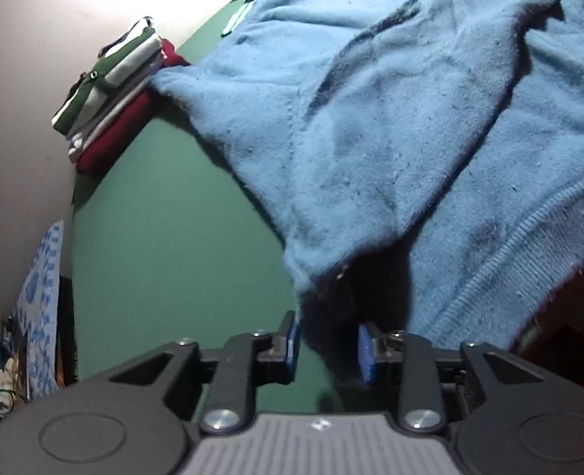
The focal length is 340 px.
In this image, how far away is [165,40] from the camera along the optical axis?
1.816 feet

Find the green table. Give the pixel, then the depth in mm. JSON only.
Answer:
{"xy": [153, 229], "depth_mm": 346}

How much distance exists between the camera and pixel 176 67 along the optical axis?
464 millimetres

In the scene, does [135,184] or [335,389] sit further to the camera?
[135,184]

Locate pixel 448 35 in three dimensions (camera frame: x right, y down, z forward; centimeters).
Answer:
(12.4, -16.6, 22.3)

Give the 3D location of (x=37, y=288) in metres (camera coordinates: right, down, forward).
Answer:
(-0.534, 0.105, 0.558)

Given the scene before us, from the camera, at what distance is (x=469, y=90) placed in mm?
189

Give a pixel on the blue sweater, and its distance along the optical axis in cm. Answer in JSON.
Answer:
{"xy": [406, 123], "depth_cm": 20.6}

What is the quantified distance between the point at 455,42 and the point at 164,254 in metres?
0.315

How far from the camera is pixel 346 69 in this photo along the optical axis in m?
0.244

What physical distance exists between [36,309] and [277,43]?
63.2cm

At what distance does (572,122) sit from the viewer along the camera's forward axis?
0.474 ft

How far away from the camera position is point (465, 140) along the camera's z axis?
0.589 ft

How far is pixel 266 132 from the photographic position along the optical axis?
27.3 cm

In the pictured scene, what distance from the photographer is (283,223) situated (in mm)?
232

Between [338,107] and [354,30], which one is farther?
[354,30]

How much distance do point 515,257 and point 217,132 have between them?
0.869 ft

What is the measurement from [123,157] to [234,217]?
0.334m

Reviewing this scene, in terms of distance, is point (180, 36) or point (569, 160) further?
point (180, 36)
